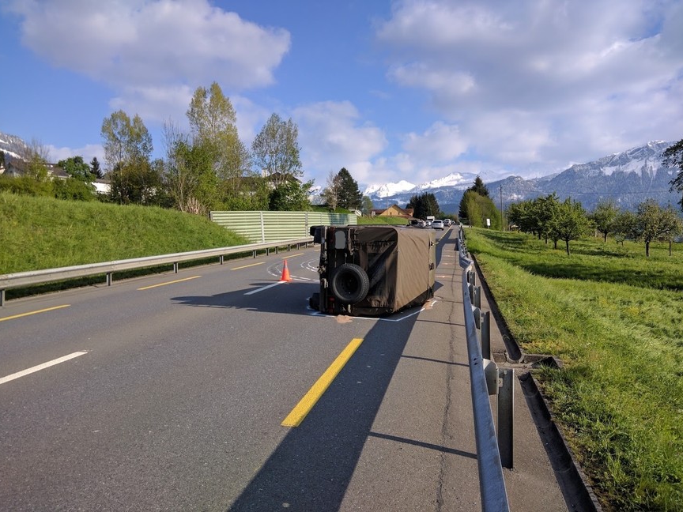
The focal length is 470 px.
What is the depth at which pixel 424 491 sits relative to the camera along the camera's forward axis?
296 cm

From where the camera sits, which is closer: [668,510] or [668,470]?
[668,510]

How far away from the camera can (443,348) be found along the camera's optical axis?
6.46 meters

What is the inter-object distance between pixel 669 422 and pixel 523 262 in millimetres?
24822

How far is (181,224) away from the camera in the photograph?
25.2m

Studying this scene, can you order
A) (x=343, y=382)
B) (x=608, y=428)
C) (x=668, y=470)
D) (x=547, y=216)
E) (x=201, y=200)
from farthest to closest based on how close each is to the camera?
1. (x=547, y=216)
2. (x=201, y=200)
3. (x=343, y=382)
4. (x=608, y=428)
5. (x=668, y=470)

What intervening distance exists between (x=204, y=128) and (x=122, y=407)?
1700 inches

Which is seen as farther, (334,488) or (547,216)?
(547,216)

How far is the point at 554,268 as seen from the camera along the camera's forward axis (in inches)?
987

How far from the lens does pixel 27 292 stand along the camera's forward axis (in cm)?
1206

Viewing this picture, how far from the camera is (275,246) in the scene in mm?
25919

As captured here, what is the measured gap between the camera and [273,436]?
12.2ft

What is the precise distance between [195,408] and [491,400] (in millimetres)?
2904

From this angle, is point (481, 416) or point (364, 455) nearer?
point (481, 416)

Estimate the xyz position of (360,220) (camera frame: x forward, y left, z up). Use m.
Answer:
(76.82, -3.07, 5.92)

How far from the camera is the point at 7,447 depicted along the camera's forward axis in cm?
353

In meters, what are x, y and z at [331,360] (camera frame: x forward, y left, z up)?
(5.76, 0.12, -1.30)

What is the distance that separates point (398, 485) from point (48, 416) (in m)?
3.15

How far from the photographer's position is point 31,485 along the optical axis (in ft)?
9.84

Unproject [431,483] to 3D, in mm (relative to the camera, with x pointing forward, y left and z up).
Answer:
(3067, -591, -1496)

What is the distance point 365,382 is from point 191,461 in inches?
84.3

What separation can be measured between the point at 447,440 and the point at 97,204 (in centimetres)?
2186

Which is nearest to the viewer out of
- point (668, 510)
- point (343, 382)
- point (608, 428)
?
point (668, 510)
